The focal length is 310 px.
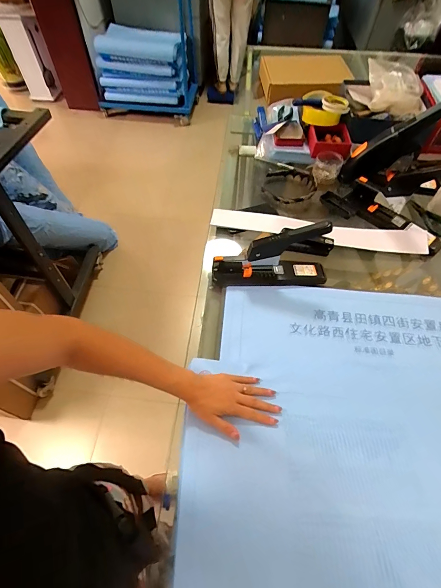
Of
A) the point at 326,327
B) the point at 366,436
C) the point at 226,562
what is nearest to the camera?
the point at 226,562

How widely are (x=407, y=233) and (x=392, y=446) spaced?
1.861ft

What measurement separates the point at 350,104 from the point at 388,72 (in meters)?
0.281

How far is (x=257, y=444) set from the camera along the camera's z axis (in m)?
0.562

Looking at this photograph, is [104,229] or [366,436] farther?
[104,229]

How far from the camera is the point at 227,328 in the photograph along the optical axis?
717 millimetres

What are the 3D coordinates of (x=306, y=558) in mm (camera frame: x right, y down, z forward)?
(126, 390, 468)

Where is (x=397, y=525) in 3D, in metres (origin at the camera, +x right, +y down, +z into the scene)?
(0.272, 0.356, 0.489)

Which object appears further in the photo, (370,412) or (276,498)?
(370,412)

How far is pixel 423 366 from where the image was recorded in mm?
683

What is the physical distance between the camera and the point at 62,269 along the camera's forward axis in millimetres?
1582

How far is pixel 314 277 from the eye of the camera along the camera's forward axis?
80.3cm

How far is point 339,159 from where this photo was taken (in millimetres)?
999

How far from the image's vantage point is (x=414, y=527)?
0.490 meters

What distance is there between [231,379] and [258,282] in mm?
272

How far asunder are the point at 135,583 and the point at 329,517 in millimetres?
296

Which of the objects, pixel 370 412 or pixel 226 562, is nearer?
pixel 226 562

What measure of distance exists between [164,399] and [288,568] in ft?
3.756

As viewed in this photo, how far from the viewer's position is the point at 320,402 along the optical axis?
0.646 metres

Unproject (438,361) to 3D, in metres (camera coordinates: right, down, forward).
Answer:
(0.472, 0.146, 0.688)

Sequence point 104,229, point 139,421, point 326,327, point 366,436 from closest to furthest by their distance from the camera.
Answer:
1. point 366,436
2. point 326,327
3. point 139,421
4. point 104,229

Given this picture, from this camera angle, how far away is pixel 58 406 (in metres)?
1.529

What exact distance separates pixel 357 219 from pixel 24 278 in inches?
56.16
